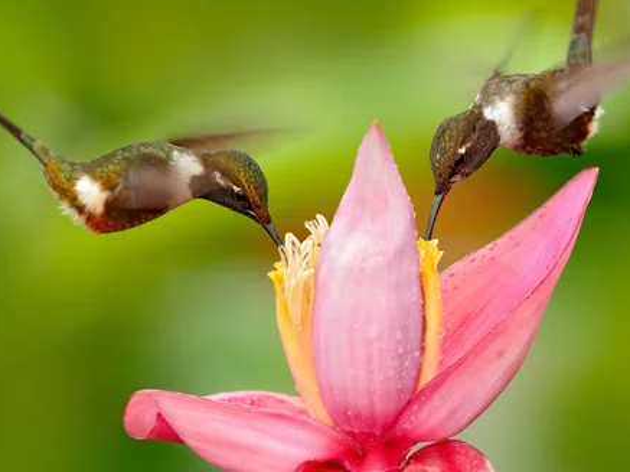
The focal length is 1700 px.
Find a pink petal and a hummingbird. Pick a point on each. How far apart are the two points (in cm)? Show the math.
Pink petal: at (368, 299), depth ≈ 38.9 cm
Hummingbird: at (149, 179), depth ≈ 40.5 cm
Gap in the image plane ≈ 5.9 cm
Depth gap = 40.5 − 38.9 = 1.6 cm
Total distance = √(gap in the image plane² + depth gap²) = √(5.9² + 1.6²) = 6.1 cm
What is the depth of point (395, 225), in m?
0.382
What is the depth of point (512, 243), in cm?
44.2
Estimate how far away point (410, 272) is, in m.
0.387
